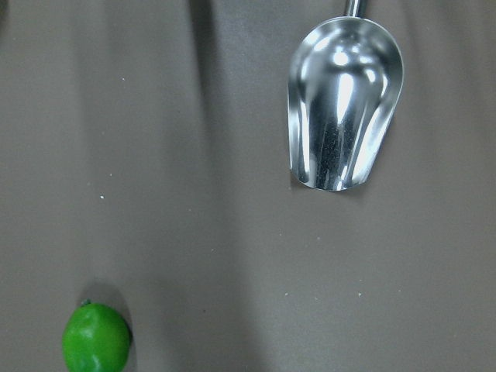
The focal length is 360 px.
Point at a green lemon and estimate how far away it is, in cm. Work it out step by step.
Pixel: (97, 335)
Endpoints: (63, 337), (130, 337)
Size in the image = 130 − 63 = 67 px
True size ≈ 5.6 cm
Distance from the camera = focal length × true size ÷ size in the image = 360 × 5.6 ÷ 67 = 30.1 cm
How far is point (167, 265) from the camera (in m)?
0.346
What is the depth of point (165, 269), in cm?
34.6
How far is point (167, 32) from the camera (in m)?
0.357
